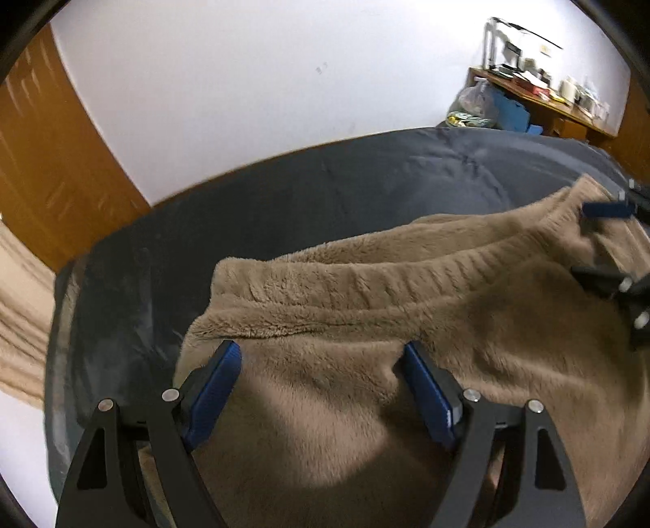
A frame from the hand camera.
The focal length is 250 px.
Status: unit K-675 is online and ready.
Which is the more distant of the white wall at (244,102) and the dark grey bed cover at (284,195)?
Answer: the white wall
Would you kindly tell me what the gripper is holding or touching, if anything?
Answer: The gripper's fingers appear to be touching the brown fleecy fabric.
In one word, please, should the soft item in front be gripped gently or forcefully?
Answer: Gently
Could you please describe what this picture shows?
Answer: A brown fleecy piece of fabric lies on a dark, smooth-covered surface with black and blue gripper fingers over it, while a white wall and a cluttered wooden desk are visible behind.
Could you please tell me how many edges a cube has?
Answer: A cube has twelve edges.
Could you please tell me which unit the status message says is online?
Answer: The unit reported online is K-675.
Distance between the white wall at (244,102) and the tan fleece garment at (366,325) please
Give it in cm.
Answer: 129 centimetres
